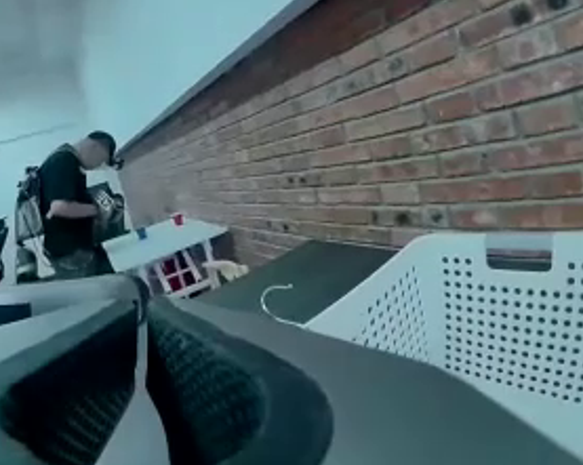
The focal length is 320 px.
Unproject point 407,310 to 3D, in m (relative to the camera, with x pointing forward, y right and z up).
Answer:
(0.444, 0.147, -0.099)

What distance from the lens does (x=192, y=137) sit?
1620 millimetres

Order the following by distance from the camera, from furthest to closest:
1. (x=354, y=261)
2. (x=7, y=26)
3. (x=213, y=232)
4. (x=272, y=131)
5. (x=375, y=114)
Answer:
(x=7, y=26), (x=213, y=232), (x=272, y=131), (x=354, y=261), (x=375, y=114)

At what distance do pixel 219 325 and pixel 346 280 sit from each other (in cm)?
78.8

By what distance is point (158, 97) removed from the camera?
1.45 m

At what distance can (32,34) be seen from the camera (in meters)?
2.27

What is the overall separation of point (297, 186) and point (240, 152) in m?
0.34

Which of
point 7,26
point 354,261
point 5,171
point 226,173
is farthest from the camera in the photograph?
point 5,171

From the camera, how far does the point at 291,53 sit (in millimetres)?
901

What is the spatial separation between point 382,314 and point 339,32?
0.68m

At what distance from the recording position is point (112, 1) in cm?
140.6

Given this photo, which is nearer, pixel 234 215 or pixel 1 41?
pixel 234 215

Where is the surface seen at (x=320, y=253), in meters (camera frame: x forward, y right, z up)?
(1.062, 0.090, -0.064)

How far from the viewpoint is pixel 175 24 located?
1034 mm

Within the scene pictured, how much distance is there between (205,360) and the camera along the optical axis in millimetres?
87

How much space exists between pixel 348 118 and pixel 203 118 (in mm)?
846

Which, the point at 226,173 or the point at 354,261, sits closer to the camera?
the point at 354,261

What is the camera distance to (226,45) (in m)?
0.89

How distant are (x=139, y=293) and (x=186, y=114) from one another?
1657mm

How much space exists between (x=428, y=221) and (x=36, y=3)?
11.522 feet

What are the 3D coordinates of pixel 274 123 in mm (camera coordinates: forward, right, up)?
(1100, -42, 373)

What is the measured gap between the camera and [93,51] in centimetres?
215.1
